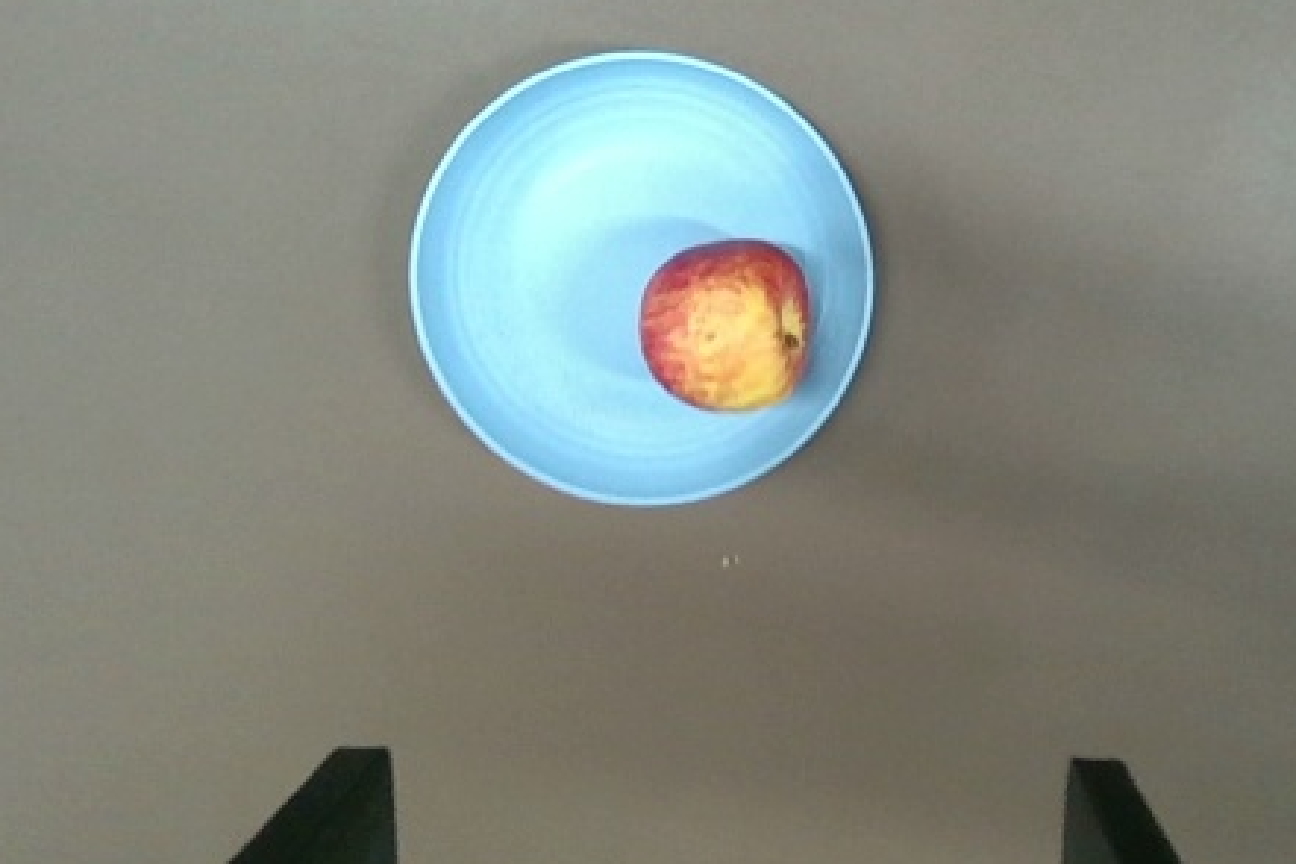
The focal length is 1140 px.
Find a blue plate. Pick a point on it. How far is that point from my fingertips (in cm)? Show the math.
Where the fingertips would meet: pixel (731, 825), depth ~ 16.4 cm
Blue plate: pixel (606, 163), depth ~ 49.5 cm
Forward = object depth - fingertip depth = 49.5 - 16.4 = 33.1 cm
Right of the fingertips ~ -7.5 cm
Down from the fingertips ~ -16.3 cm
Straight-line distance = sqrt(forward**2 + right**2 + down**2) = sqrt(33.1**2 + (-7.5)**2 + (-16.3)**2) = 37.7 cm
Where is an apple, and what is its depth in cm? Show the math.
Pixel: (724, 321)
Opposite edges: (639, 324), (809, 324)
Size in the image = 809 - 639 = 170 px
Actual size ~ 7.0 cm
Distance from the camera = focal length * actual size / size in the image = 1140 * 7.0 / 170 = 46.9 cm
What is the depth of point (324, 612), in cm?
55.1
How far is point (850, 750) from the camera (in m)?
0.60
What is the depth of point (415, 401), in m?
0.53
